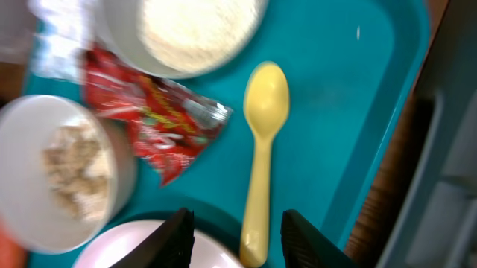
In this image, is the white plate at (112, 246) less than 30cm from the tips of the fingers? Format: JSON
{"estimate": true}

